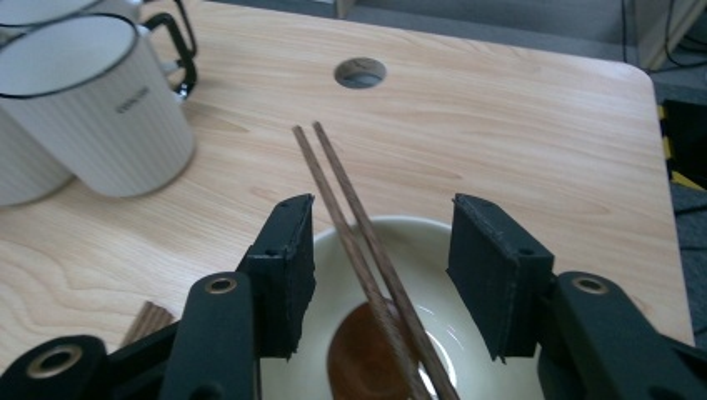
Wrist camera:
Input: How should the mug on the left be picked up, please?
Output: Please lift it gently by its handle.
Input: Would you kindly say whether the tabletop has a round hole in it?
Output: Yes, it does.
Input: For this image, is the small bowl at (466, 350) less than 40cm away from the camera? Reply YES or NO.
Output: YES
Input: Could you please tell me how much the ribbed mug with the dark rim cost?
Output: I'm sorry, but I can't tell its price from the photo.
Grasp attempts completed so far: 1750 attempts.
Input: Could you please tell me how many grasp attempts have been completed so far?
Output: 1750 attempts.
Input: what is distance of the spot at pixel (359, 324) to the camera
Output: Approximately 17.7cm
